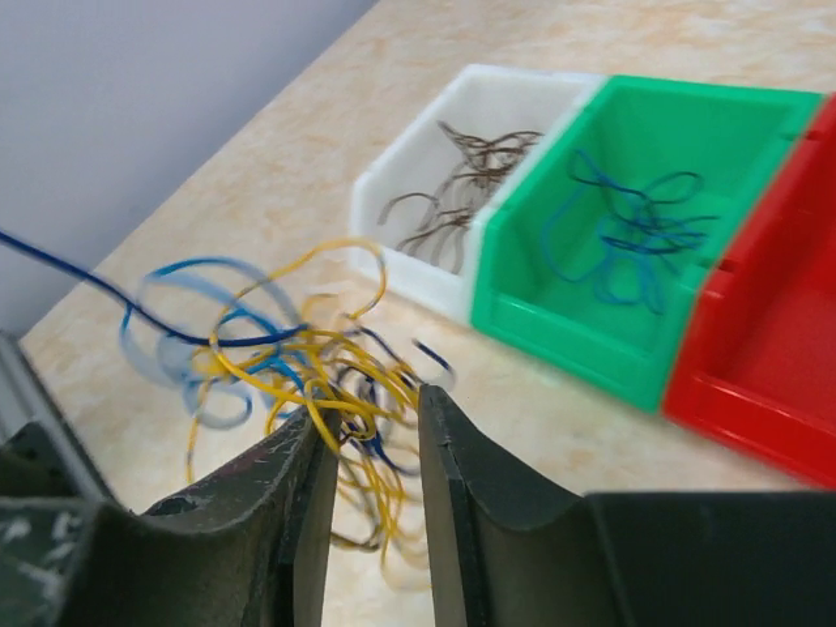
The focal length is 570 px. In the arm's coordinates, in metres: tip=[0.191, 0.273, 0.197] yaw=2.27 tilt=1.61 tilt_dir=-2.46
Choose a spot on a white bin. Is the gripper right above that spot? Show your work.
White bin: at (498, 101)
Spot straight below the gripper: (531, 593)
Offset right in the picture ≈ 0.045 m, after correcting for the viewing angle (in raw pixels, the point is left of the landing spot)
Offset up in the picture ≈ 0.327 m
Picture right, in the arm's axes = (cos(yaw), sin(yaw)) = (cos(2.27), sin(2.27)) = (-0.644, 0.765)
Picture up, in the arm's axes = (-sin(yaw), cos(yaw)) = (-0.765, -0.644)
Move = offset right × picture right + offset up × picture up = 0.045 × (-0.644, 0.765) + 0.327 × (-0.765, -0.644) = (-0.279, -0.176) m
Target = tip + move = (0.191, 0.273) + (-0.279, -0.176) = (-0.088, 0.097) m
Length of the move = √((-0.279)² + (-0.176)²) = 0.330 m
Lined up (within 0.02 m)? 0.330 ≥ 0.02, so no
